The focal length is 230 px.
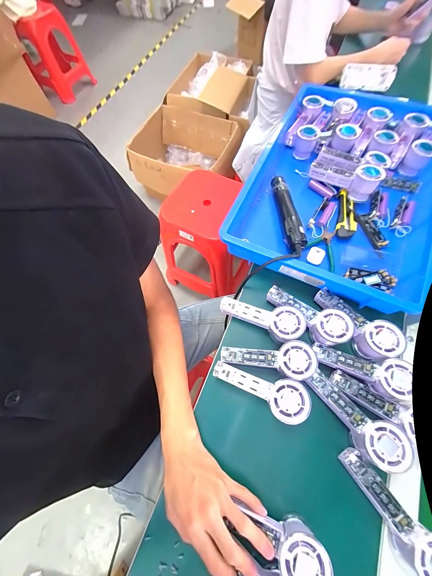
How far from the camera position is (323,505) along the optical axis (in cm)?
32.9

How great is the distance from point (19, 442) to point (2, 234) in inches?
6.29

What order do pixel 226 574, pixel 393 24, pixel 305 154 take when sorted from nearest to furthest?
pixel 226 574
pixel 305 154
pixel 393 24

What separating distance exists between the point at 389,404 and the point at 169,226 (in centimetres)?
80.3

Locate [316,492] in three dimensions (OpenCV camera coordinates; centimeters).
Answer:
(15.2, 30.6, 33.9)

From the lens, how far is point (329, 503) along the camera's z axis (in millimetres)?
328

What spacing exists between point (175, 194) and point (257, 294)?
66.4 cm

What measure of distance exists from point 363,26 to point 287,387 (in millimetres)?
1345

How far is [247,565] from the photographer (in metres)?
0.266

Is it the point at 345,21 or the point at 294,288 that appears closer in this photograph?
the point at 294,288

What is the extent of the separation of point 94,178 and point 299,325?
338 millimetres

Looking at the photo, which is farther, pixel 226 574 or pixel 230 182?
pixel 230 182

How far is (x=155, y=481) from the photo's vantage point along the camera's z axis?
1.513 ft

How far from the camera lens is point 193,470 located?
30.5 cm

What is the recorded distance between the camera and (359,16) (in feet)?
2.780

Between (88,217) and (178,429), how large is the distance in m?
0.309

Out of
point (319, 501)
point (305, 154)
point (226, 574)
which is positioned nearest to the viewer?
point (226, 574)

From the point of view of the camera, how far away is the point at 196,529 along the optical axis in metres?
0.267

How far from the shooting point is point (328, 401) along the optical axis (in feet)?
1.142

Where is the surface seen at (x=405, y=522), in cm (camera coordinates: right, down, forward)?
(23.6, 29.1, 28.0)

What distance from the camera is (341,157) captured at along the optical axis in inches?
21.11

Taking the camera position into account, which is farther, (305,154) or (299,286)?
(305,154)

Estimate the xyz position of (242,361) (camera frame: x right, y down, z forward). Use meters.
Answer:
(0.044, 0.121, 0.373)
